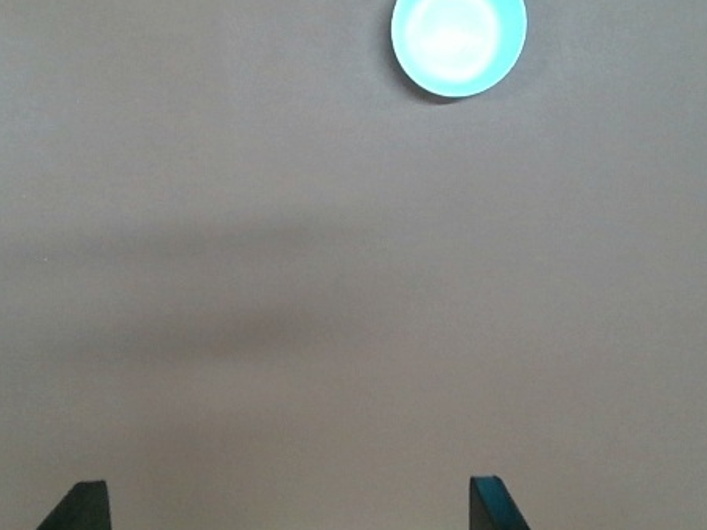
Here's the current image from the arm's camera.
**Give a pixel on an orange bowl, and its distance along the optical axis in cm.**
no orange bowl visible

**Locate a blue bowl and estimate the distance from the camera (cm).**
column 458, row 26, 58.1 cm

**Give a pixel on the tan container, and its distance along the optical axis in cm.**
not in the image

